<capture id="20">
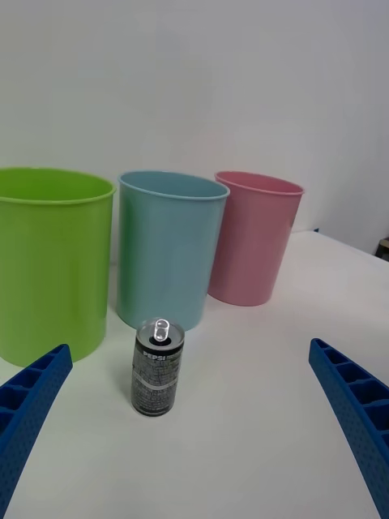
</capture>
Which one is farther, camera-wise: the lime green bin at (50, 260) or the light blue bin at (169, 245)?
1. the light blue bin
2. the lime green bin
1.
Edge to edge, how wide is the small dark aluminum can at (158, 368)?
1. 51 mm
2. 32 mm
1.
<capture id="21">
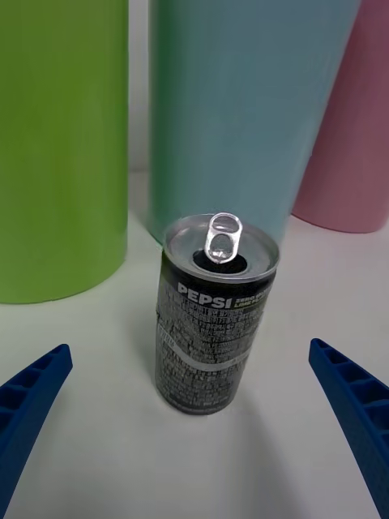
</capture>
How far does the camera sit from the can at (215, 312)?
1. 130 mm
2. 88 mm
1.
